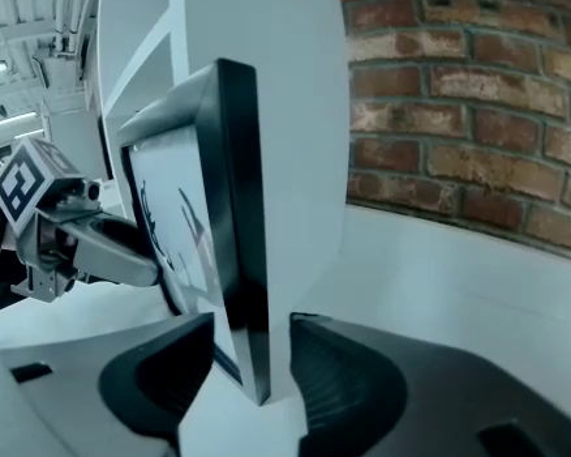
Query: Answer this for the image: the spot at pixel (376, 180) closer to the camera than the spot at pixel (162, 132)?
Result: No.
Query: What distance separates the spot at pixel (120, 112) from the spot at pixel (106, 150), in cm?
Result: 217.2 cm.
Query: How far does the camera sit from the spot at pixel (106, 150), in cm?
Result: 145.3 cm.
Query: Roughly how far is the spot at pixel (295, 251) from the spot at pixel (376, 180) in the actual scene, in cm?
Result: 23.9 cm.
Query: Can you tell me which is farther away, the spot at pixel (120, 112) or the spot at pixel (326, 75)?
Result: The spot at pixel (120, 112).
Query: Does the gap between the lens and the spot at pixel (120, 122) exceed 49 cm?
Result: No.
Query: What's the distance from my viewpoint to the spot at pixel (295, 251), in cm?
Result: 18.0 cm.
